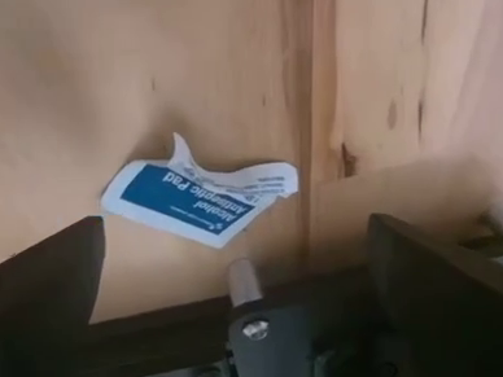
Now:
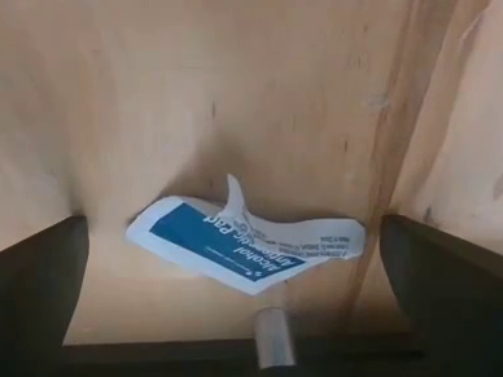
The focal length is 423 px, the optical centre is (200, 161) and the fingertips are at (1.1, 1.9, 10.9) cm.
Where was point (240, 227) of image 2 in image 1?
[190, 175]
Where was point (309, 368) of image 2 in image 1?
[273, 298]
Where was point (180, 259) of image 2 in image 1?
[151, 222]
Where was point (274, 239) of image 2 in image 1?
[220, 182]
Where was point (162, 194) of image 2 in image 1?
[125, 163]
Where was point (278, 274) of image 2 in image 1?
[236, 223]
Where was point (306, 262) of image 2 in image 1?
[256, 206]
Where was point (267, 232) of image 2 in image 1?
[214, 178]
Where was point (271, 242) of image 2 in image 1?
[218, 185]
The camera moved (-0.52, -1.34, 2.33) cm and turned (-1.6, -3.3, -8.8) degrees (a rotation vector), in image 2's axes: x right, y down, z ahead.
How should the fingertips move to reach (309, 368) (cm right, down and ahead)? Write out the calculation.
Same point in image 1: (273, 298)
Lens distortion: small
Corrected for the turn = (273, 298) rotated by (1.6, 3.3, 8.8) degrees = (276, 298)
Parallax in y = 298 - 368 = -70 px
Pixels from centre = 298 - 161 = 137 px
Depth = (focal length * move down - pixels from centre * move ahead) / parallax = (423 * (-1.34) - 137 * 2.33) / (-70) = (-566.82 - 319.21) / (-70) = -886.03 / (-70) = 12.7 cm
Right of the camera = (x - centre x) * depth / focal length = (309 - 200) * 12.7 / 423 = 3.3 cm
Down from the camera = (y - centre y) * depth / focal length = (368 - 161) * 12.7 / 423 = 6.2 cm
From the fingertips = (right, down, depth) - fingertips = (3.3, 6.2, 12.7) - (1.1, 1.9, 10.9) = (2.2, 4.3, 1.8) cm
Between the fingers? no
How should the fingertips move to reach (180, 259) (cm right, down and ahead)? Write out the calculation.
Same point in image 1: (151, 222)
Lens distortion: small
Corrected for the turn = (151, 222) rotated by (1.6, 3.3, 8.8) degrees = (168, 203)
Parallax in y = 203 - 259 = -56 px
Pixels from centre = 203 - 161 = 42 px
Depth = (focal length * move down - pixels from centre * move ahead) / parallax = (423 * (-1.34) - 42 * 2.33) / (-56) = (-566.82 - 97.86) / (-56) = -664.68 / (-56) = 11.9 cm
Right of the camera = (x - centre x) * depth / focal length = (180 - 200) * 11.9 / 423 = -0.6 cm
Down from the camera = (y - centre y) * depth / focal length = (259 - 161) * 11.9 / 423 = 2.8 cm
From the fingertips = (right, down, depth) - fingertips = (-0.6, 2.8, 11.9) - (1.1, 1.9, 10.9) = (-1.7, 0.9, 1.0) cm
Between the fingers? maybe
